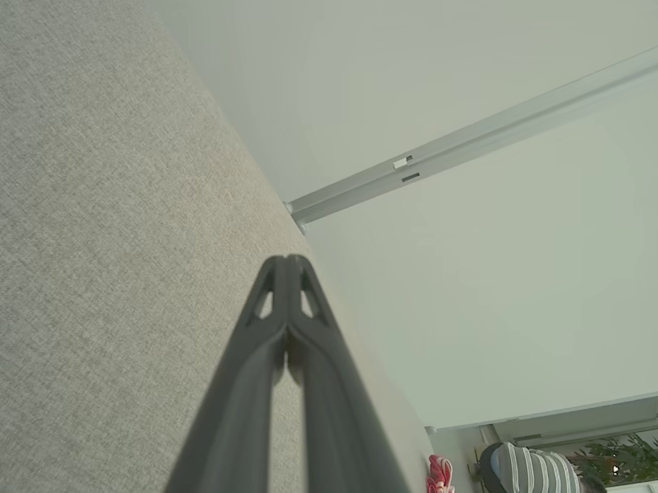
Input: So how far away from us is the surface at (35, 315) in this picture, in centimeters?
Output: The camera is 14.0 centimeters from the surface at (35, 315).
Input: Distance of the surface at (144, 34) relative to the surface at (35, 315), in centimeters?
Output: About 24.3 centimeters apart.
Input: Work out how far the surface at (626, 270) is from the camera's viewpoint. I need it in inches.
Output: 35.9 inches from the camera.
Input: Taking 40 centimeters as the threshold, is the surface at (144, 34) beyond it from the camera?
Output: Nope
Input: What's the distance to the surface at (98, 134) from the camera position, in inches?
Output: 7.9 inches.
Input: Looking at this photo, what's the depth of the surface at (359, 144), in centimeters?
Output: About 72.0 centimeters from the camera.
